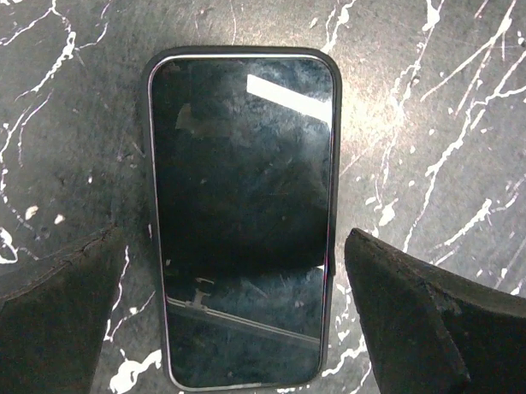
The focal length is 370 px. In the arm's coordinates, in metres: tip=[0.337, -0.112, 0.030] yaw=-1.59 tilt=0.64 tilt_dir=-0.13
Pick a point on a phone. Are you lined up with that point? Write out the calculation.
Phone: at (241, 102)
Where the gripper would land if lowered vertically: (232, 235)
Offset right in the image ~ 0.004 m
Offset up in the image ~ 0.052 m
Image right, in the arm's axes = (cos(yaw), sin(yaw)) = (cos(-1.59), sin(-1.59)) = (-0.019, -1.000)
Image up, in the arm's axes = (-sin(yaw), cos(yaw)) = (1.000, -0.019)
Move = offset right * image right + offset up * image up = 0.004 * (-0.019, -1.000) + 0.052 * (1.000, -0.019) = (0.052, -0.005) m
Goal = tip + move = (0.337, -0.112) + (0.052, -0.005) = (0.389, -0.117) m
Length of the move = sqrt(0.052**2 + (-0.005)**2) = 0.052 m
Lined up (within 0.02 m)? 0.052 >= 0.02, so no
